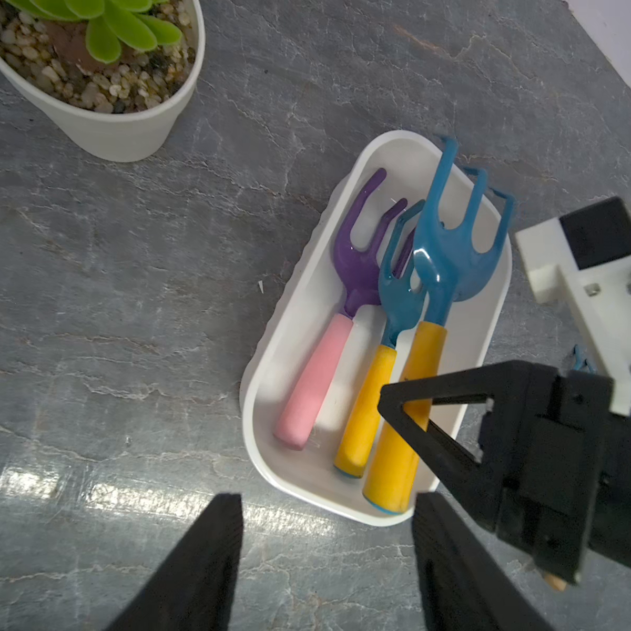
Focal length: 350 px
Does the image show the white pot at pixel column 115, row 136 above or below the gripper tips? above
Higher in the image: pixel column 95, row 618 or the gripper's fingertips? the gripper's fingertips
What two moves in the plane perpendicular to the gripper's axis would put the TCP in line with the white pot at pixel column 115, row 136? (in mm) 102 mm left; 81 mm up
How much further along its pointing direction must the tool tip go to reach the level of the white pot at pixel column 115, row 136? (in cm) around 13.1 cm
